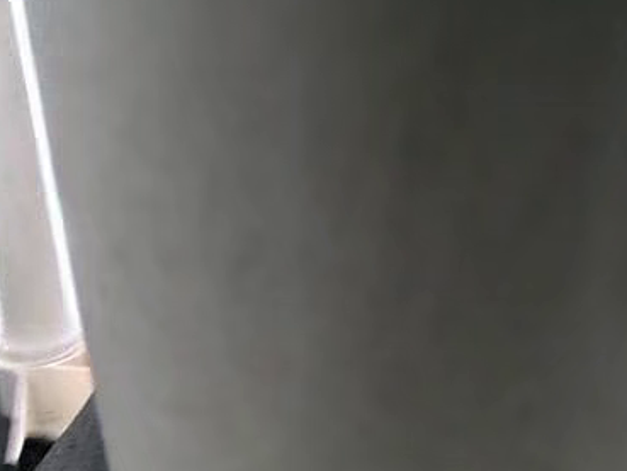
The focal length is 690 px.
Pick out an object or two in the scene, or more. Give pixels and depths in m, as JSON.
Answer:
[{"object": "held leg", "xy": [417, 266], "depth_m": 0.047}]

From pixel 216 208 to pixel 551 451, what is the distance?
0.03 m

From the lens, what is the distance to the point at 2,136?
1.179 feet

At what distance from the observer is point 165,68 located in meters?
0.04

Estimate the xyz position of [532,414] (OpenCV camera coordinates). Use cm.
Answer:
(1.6, 1.3, 5.1)

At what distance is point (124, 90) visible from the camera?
47mm

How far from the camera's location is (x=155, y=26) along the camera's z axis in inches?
1.76

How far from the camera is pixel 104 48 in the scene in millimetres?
47

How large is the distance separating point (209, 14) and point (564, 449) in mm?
41

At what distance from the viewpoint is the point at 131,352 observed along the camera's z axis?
0.06 m

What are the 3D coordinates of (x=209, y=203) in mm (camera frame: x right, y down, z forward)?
(-7, -2, 48)

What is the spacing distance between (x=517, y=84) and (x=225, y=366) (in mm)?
28

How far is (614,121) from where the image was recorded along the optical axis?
0.04 meters

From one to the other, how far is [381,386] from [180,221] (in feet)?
0.06

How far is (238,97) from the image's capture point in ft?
0.15
